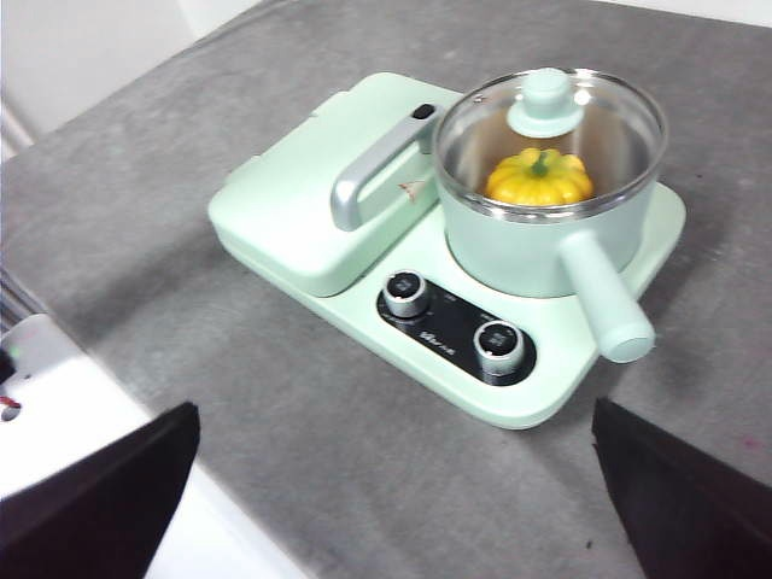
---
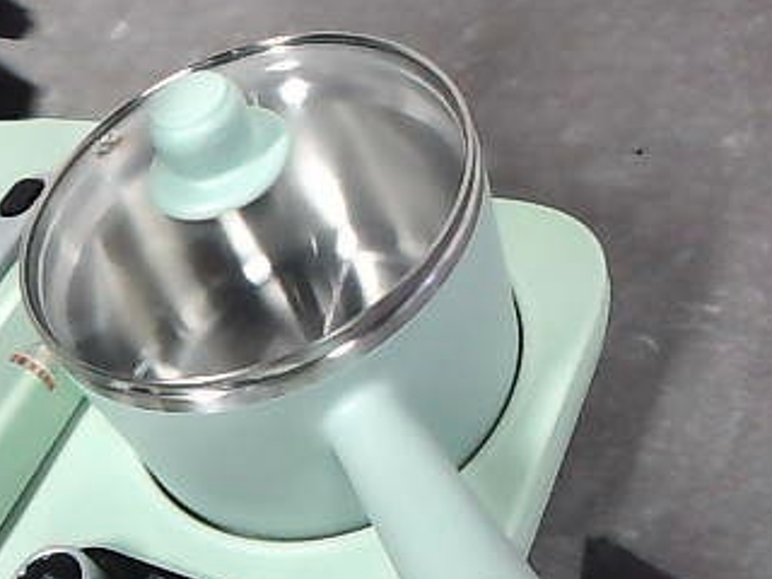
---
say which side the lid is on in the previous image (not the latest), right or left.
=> right
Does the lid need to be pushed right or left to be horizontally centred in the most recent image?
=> right
